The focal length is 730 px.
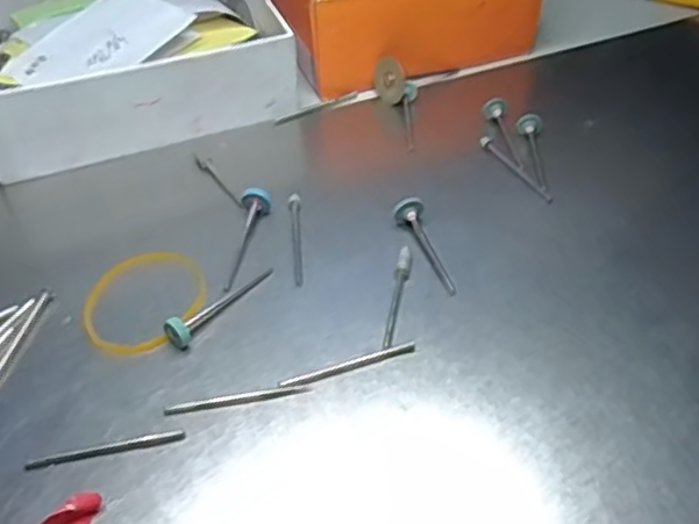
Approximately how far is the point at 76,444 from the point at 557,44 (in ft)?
1.144

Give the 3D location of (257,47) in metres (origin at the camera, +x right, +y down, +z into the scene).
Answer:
(-0.039, -0.091, 0.305)

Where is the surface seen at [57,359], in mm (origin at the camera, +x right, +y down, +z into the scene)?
(-92, 31, 235)

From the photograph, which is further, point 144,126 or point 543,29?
point 543,29

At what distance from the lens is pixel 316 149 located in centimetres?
34.0

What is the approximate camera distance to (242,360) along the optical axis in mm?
231

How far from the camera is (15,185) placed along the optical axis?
0.994 ft

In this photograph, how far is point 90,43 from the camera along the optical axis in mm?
321

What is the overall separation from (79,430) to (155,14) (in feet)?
0.647

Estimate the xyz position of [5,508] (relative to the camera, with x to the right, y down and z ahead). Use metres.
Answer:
(-0.092, 0.066, 0.200)

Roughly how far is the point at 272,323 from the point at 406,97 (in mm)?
139

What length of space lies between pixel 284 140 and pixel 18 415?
16.4 cm

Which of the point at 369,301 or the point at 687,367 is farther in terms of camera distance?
the point at 687,367

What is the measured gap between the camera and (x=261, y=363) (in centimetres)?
23.0

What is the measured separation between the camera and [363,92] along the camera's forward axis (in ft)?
1.129

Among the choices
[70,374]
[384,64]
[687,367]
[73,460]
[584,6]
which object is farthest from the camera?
[584,6]

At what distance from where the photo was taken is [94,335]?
0.240m

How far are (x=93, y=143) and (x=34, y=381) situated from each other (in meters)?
0.113

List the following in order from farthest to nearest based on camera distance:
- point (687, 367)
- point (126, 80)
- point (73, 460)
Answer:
point (687, 367)
point (126, 80)
point (73, 460)

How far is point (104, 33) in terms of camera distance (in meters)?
0.324

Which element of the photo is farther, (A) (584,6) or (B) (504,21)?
(A) (584,6)

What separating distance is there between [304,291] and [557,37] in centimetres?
26.8

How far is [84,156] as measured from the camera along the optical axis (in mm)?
306
